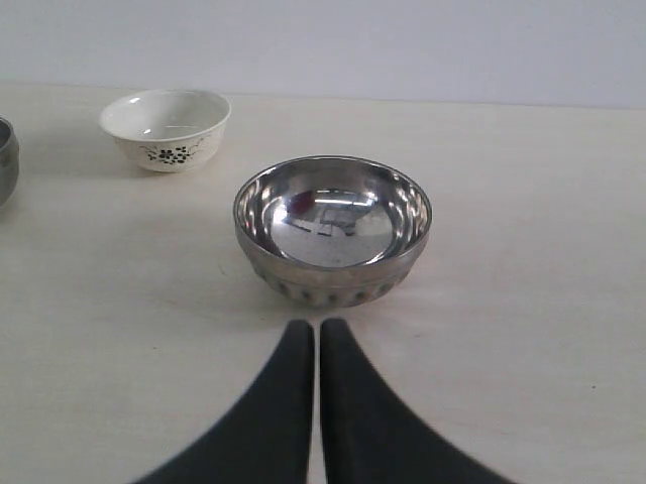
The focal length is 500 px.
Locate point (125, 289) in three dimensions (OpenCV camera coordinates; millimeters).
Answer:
(-145, 51, 371)

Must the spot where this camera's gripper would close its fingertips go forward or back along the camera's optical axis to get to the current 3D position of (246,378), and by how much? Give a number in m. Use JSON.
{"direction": "forward", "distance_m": 0.190}

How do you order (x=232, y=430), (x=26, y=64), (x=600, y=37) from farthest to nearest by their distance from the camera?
1. (x=26, y=64)
2. (x=600, y=37)
3. (x=232, y=430)

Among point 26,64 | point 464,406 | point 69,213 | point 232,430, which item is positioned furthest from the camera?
point 26,64

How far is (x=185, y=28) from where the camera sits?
63.5 centimetres

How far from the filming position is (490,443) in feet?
0.914

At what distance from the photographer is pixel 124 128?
20.51 inches

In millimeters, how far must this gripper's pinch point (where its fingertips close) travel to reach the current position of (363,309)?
242

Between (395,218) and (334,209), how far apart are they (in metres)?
0.052

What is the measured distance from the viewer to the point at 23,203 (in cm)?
45.7

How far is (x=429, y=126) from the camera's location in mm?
603

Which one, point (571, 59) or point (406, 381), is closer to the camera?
point (406, 381)

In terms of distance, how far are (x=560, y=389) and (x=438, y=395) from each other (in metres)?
0.076

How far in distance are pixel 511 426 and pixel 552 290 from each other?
5.03 inches

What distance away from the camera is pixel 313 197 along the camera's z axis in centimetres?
39.4

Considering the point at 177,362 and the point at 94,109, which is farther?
the point at 94,109

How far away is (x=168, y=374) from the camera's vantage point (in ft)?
1.026

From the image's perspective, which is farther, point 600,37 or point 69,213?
point 600,37

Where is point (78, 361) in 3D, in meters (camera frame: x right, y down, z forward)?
(-0.155, 0.090, 0.320)

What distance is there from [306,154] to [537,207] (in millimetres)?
237

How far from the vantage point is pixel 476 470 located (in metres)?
0.062

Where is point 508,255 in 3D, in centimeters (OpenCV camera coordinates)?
(15.2, 2.8, 40.8)

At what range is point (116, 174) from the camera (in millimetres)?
502

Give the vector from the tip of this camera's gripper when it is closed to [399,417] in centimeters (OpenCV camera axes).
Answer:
(1.2, -0.2, -4.4)

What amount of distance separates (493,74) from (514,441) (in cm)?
47.4

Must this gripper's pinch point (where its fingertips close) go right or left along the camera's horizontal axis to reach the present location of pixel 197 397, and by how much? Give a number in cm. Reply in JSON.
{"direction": "left", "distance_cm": 7.4}

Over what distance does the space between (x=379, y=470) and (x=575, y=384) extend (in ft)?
0.982
